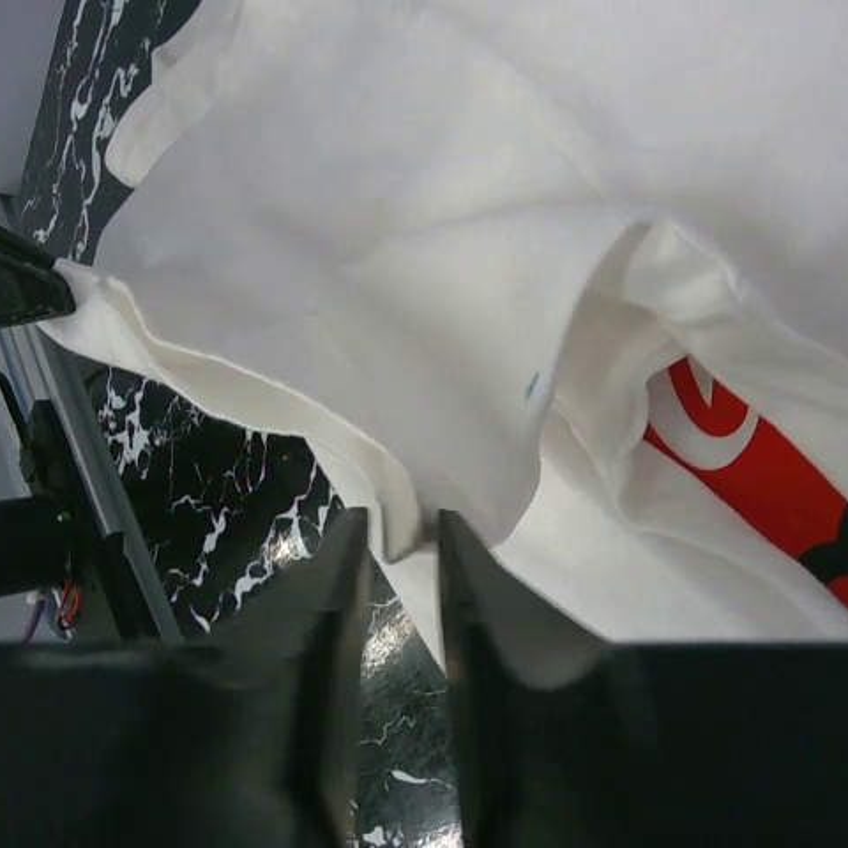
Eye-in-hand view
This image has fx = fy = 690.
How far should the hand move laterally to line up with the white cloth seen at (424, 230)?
right 0.007 m
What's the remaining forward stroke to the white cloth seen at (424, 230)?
0.097 m
